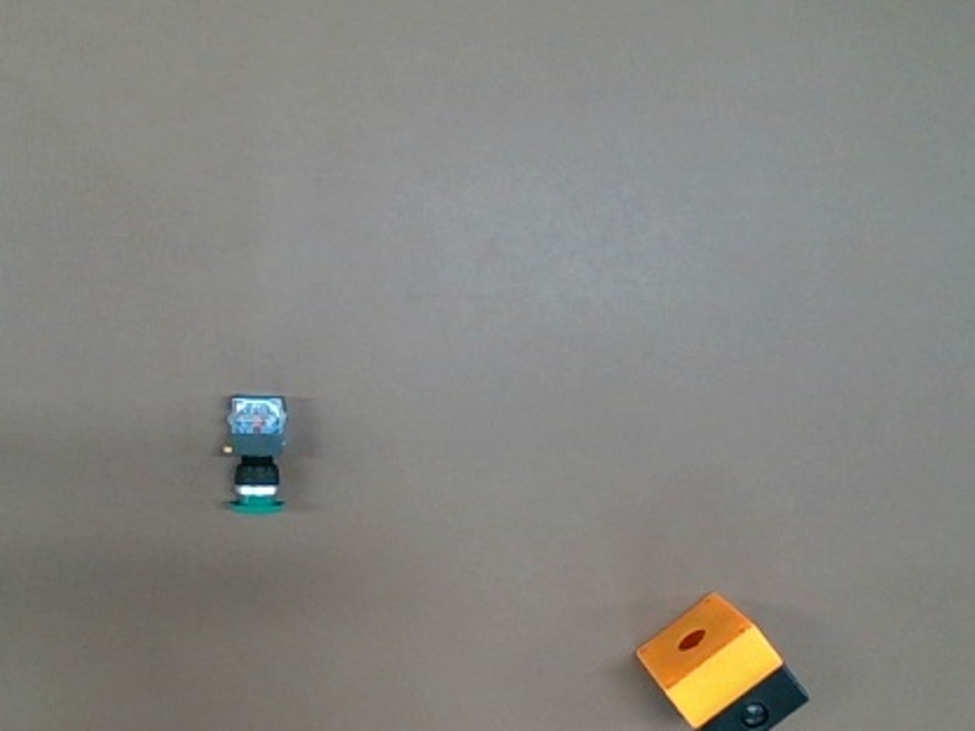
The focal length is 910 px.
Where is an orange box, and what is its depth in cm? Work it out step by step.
Location: (711, 652)
Edge pixels: (665, 690), (753, 624)
Apparent span = √((753 − 665)² + (690 − 624)²) = 110 px
Real span ≈ 7.0 cm
Depth = focal length × real span ÷ apparent span = 910 × 7.0 ÷ 110 = 57.9 cm
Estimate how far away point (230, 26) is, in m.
0.58
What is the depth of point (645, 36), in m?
0.59
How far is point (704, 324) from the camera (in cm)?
61.8
